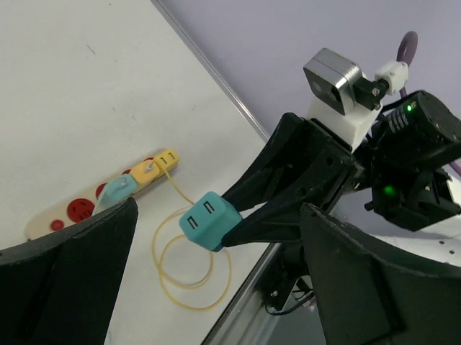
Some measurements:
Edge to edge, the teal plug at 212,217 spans 1.4 inches.
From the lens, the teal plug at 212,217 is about 8.8 inches away.
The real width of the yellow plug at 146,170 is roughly 1.6 inches.
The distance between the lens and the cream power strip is 15.3 inches.
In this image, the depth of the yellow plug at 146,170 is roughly 16.2 inches.
